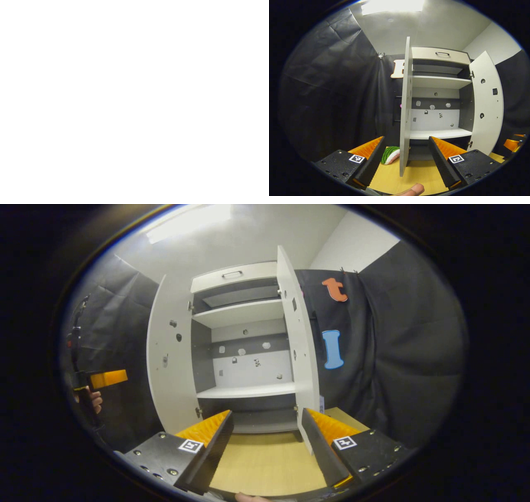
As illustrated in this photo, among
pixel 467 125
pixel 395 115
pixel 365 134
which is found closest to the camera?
pixel 467 125

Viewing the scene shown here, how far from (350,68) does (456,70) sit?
0.897m

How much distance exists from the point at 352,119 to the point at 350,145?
25.0 cm

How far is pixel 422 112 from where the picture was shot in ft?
2.540

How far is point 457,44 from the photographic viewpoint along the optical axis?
1.631m

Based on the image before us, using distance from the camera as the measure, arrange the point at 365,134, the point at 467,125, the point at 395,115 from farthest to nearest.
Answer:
the point at 395,115 → the point at 365,134 → the point at 467,125

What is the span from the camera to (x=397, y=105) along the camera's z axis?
95.1 centimetres

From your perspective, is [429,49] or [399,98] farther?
[399,98]

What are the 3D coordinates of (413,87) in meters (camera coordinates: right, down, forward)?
(0.134, -0.113, 0.811)

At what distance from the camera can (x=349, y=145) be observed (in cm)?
50.5

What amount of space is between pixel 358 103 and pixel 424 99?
591 millimetres

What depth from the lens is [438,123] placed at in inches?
28.87

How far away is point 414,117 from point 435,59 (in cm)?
59.6

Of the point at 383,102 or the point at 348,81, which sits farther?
the point at 383,102

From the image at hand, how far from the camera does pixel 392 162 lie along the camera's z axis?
52.7 centimetres

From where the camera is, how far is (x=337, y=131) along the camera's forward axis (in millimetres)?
429

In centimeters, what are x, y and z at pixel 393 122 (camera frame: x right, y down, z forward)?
(-6.9, 30.8, 93.6)

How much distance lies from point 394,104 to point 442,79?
59.8 centimetres

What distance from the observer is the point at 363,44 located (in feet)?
2.019

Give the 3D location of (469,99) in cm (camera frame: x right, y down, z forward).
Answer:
(55.0, 0.8, 52.5)

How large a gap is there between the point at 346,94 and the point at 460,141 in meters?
1.025

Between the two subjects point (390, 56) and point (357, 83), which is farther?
point (390, 56)

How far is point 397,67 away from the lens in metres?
1.004
